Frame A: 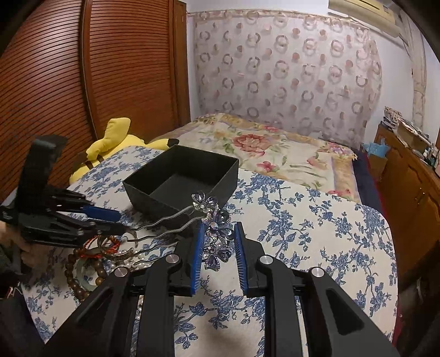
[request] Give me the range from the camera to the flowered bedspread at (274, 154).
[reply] about 97.6 centimeters
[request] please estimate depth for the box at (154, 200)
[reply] about 19.1 centimeters
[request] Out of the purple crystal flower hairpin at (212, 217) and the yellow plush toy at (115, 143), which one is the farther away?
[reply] the yellow plush toy
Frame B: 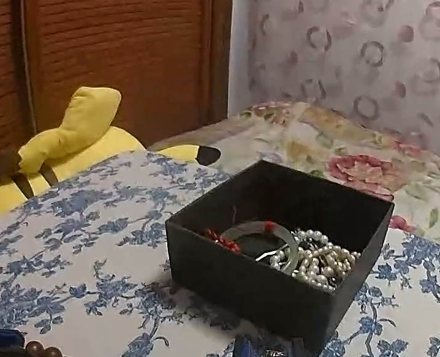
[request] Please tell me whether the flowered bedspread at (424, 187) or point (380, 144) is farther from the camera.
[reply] point (380, 144)
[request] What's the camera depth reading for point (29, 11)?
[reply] about 76.2 centimeters
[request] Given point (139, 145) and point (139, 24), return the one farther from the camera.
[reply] point (139, 24)
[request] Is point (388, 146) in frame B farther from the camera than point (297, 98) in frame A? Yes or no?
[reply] no
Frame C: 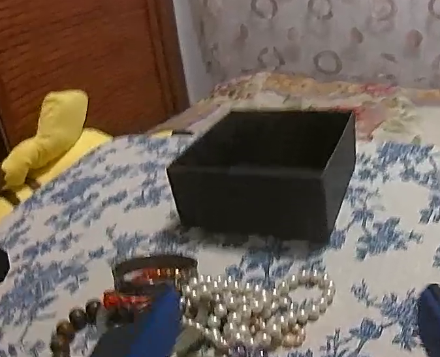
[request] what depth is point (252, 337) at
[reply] about 21.1 centimeters
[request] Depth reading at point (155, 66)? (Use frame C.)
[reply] about 144.7 centimeters
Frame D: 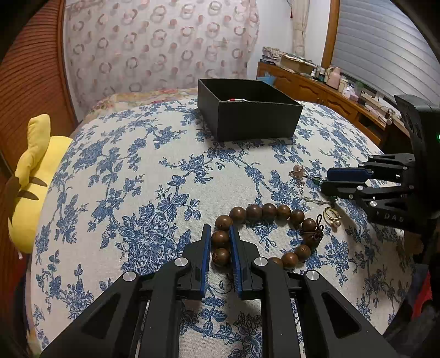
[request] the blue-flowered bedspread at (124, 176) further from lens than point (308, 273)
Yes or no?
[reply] yes
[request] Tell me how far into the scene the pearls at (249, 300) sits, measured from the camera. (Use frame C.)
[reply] about 23.8 centimeters
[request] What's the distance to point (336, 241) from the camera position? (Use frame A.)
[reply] about 19.2 centimeters
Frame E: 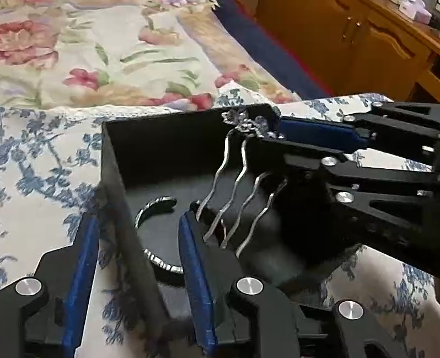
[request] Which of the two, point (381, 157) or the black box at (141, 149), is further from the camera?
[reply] point (381, 157)
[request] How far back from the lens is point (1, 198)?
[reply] about 20.1 centimeters
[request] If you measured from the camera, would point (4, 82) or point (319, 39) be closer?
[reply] point (4, 82)
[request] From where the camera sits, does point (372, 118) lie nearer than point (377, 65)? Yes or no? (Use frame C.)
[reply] yes
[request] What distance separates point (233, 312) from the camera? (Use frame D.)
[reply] about 9.1 centimeters
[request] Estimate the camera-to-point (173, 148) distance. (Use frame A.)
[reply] about 30.1 centimeters
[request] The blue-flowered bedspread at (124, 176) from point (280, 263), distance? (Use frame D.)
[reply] about 17.3 centimeters
